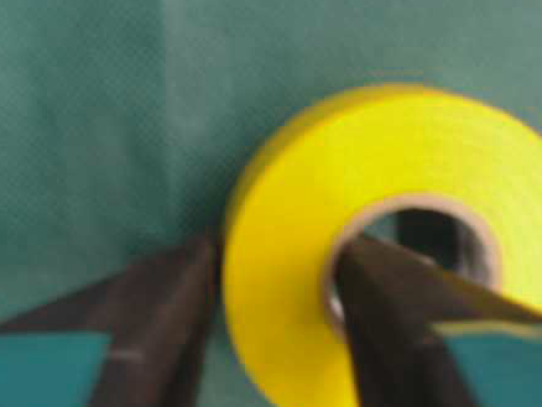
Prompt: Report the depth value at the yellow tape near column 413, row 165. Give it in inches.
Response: That's 5.7 inches.

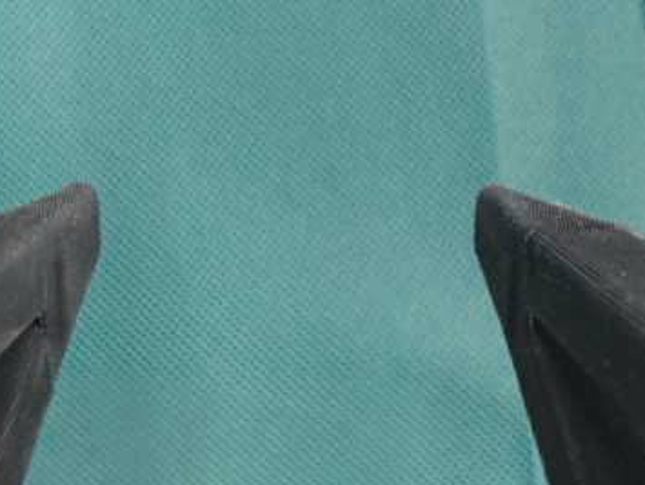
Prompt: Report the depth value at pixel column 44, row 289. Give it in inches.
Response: That's 5.6 inches.

